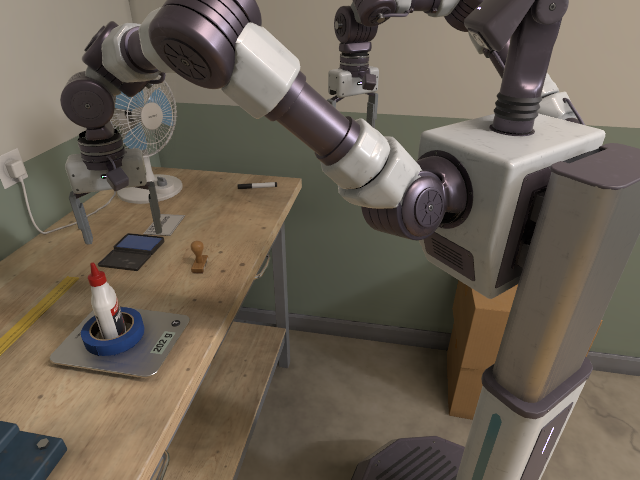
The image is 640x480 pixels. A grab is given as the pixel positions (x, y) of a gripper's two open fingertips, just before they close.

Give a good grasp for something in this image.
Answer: [[84, 288], [109, 267]]

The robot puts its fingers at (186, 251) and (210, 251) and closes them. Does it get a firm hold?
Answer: Yes

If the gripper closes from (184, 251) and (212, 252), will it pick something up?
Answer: Yes

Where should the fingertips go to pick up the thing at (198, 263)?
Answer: [[188, 251], [209, 251]]

